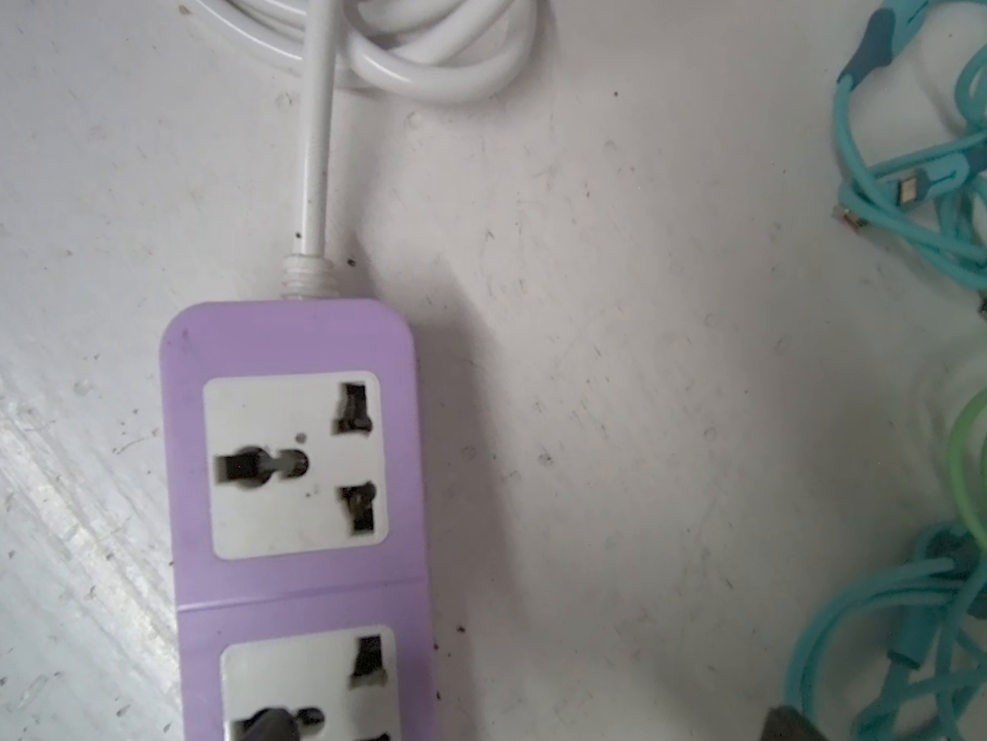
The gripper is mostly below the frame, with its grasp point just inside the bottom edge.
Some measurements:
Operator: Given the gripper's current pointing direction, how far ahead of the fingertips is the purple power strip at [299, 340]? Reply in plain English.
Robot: Around 5 cm forward.
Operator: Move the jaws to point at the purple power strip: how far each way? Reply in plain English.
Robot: 5 cm to the left and 5 cm up in the gripper's own frame.
